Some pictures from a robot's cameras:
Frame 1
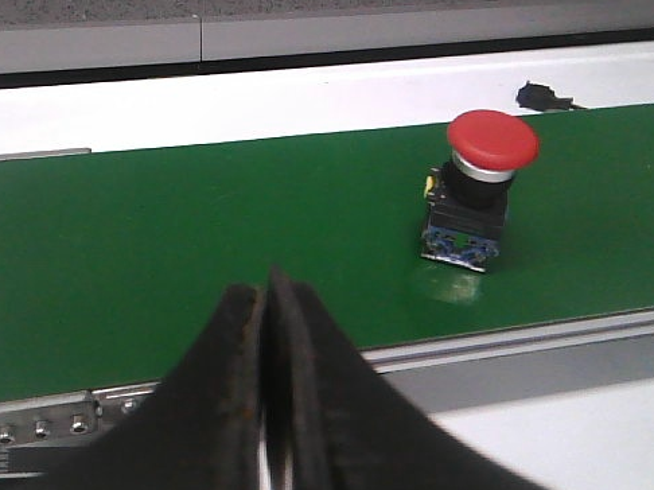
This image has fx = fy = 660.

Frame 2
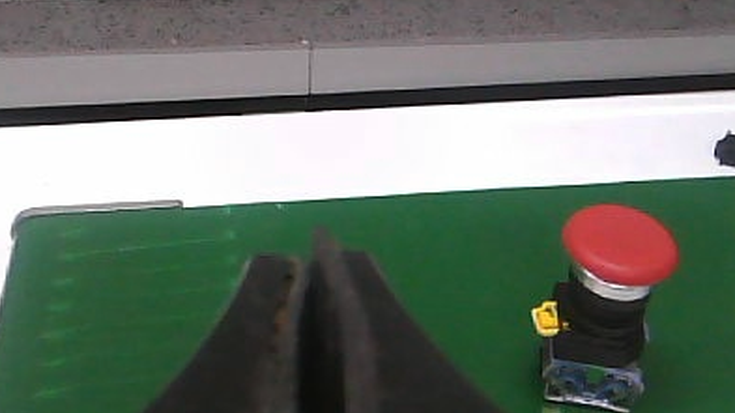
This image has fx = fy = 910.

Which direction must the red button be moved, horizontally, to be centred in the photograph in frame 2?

left

